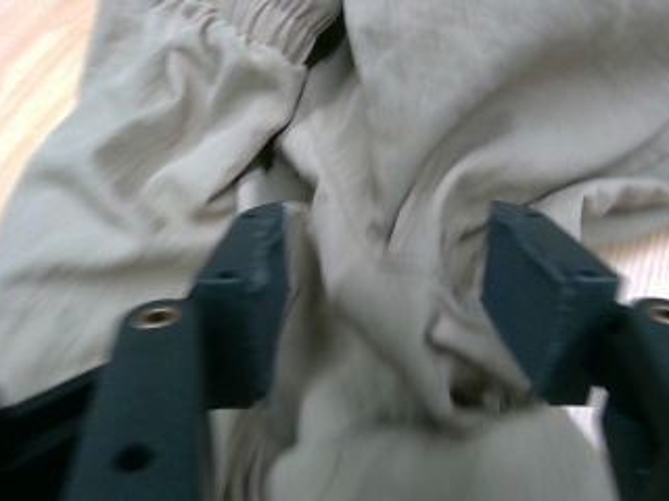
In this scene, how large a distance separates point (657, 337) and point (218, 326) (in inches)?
2.77

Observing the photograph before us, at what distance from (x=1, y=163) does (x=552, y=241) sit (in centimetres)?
23.4

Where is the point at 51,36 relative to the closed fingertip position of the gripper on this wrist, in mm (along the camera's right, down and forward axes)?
(-167, -117, 139)

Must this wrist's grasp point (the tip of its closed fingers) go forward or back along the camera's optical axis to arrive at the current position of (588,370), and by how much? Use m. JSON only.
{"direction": "back", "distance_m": 0.032}

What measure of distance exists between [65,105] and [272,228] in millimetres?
183

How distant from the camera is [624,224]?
16.5 centimetres

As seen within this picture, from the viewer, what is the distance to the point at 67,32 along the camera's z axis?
0.820ft

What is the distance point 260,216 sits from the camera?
0.350 ft

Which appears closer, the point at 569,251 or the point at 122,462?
the point at 122,462

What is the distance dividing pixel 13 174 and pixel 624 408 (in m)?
0.242

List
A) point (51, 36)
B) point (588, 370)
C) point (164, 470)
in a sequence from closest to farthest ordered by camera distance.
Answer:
1. point (164, 470)
2. point (588, 370)
3. point (51, 36)

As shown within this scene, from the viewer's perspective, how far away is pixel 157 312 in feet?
0.251

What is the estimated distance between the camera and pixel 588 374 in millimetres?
79

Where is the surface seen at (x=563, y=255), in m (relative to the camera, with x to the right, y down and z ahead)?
(0.042, 0.001, 0.082)

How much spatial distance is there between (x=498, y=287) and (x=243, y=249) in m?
0.055

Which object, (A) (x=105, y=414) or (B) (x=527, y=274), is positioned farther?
(B) (x=527, y=274)

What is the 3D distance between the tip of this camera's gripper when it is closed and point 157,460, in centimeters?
7.3

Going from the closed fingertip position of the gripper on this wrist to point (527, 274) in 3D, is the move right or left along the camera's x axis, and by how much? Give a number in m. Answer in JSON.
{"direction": "right", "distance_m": 0.022}

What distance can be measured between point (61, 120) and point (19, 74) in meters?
0.048

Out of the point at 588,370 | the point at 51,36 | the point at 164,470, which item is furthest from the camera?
the point at 51,36

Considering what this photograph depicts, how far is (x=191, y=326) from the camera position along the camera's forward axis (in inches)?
2.86

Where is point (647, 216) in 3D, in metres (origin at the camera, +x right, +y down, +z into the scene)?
(0.119, -0.013, 0.165)

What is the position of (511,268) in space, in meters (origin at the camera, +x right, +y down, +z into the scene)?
(0.037, 0.004, 0.092)

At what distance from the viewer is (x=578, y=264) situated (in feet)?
0.256

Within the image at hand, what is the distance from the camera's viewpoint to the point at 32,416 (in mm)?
66

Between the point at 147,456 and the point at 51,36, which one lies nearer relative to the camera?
the point at 147,456

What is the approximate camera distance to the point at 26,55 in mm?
245
